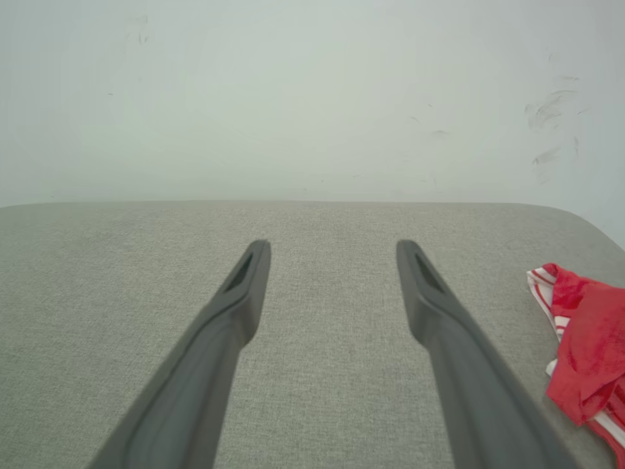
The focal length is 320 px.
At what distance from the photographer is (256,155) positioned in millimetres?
661

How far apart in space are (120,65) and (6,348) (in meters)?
0.539

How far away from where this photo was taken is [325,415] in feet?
0.740

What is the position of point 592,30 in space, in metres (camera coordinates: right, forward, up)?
(0.446, 0.456, 0.327)

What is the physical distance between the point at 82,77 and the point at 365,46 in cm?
55.5

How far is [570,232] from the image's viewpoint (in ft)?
1.308

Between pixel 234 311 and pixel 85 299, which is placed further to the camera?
pixel 85 299

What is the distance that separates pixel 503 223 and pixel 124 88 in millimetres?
720

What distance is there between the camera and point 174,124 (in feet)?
2.141

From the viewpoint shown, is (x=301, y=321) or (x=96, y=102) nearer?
(x=301, y=321)

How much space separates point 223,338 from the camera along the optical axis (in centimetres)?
7.4

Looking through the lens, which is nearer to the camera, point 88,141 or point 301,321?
point 301,321

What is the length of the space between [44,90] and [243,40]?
0.445 metres

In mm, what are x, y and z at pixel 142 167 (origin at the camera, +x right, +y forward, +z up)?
(-374, 714, 149)

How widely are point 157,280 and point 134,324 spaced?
0.062m

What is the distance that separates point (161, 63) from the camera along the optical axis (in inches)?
23.47

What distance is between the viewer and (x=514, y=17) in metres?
0.471

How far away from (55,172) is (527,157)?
1030 millimetres

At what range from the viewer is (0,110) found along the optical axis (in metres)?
0.697

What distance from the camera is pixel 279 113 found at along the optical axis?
2.002 ft

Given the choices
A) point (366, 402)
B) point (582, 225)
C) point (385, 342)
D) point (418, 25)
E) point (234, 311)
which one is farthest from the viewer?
point (418, 25)

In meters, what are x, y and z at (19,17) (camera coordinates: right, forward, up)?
(-0.554, 0.587, 0.409)

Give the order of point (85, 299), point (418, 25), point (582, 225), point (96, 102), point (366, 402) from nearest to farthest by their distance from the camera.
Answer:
point (366, 402), point (85, 299), point (582, 225), point (418, 25), point (96, 102)
